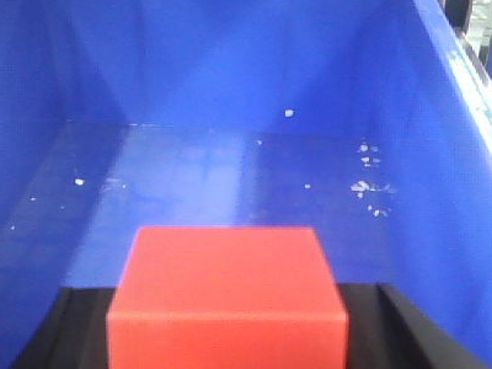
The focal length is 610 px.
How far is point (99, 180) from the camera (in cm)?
54.2
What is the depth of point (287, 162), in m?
0.565
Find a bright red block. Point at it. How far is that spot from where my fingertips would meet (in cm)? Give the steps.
Where the fingertips would meet: pixel (222, 313), depth ≈ 12.0 cm
Bright red block: pixel (225, 348), depth ≈ 8.2 cm
Ahead = object depth - fingertip depth = 8.2 - 12.0 = -3.8 cm
Right of the fingertips ≈ 0.0 cm
Down from the fingertips ≈ -0.5 cm
Total distance = √(ahead² + right² + down²) = √((-3.8)² + 0.0² + (-0.5)²) = 3.8 cm
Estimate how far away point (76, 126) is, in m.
0.612
